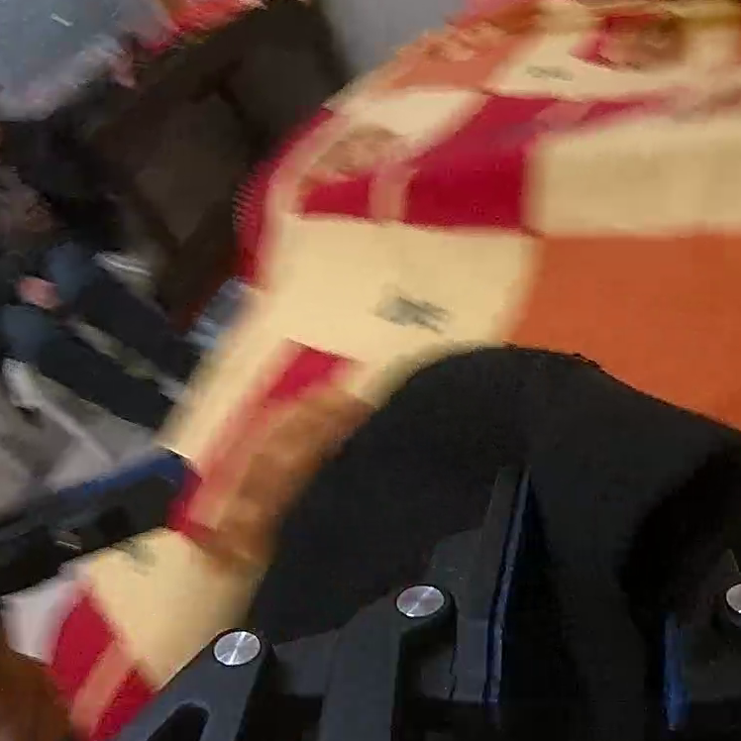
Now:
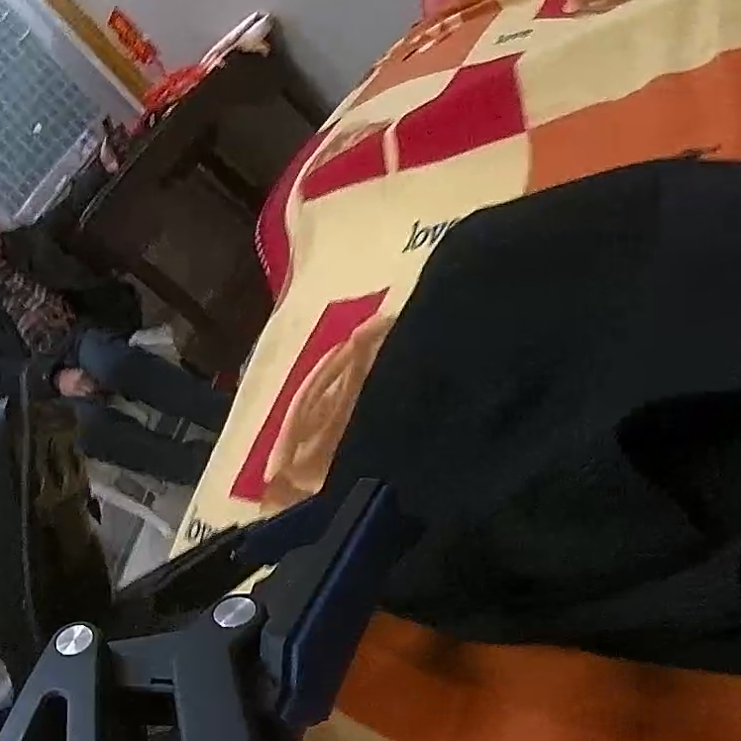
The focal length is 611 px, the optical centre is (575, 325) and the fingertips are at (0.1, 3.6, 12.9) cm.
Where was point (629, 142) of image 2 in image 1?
[638, 294]
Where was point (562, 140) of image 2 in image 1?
[568, 261]
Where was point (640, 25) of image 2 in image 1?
[679, 159]
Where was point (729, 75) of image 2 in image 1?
out of view
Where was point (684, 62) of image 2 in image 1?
[718, 218]
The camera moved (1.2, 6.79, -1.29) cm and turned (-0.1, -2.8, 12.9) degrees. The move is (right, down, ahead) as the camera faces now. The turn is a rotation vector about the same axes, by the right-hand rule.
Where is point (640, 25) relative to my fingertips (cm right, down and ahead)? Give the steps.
In image 1: (679, 159)
Lens distortion: too large to triangulate
Depth ≈ 29.8 cm
Right of the camera ≈ 3.5 cm
Down from the camera ≈ -16.1 cm
Offset = (right, down, depth) - fingertips = (3.5, -16.1, 29.8) - (0.1, 3.6, 12.9) = (3.4, -19.7, 16.9) cm
Would closing now pinch that exact spot? no
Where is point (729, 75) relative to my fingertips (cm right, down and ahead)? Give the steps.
In image 1: out of view, so can't triangulate
Depth ≈ 26.7 cm
Right of the camera ≈ 7.3 cm
Down from the camera ≈ -11.9 cm
Offset = (right, down, depth) - fingertips = (7.3, -11.9, 26.7) - (0.1, 3.6, 12.9) = (7.2, -15.5, 13.8) cm
Would closing now pinch that exact spot? no
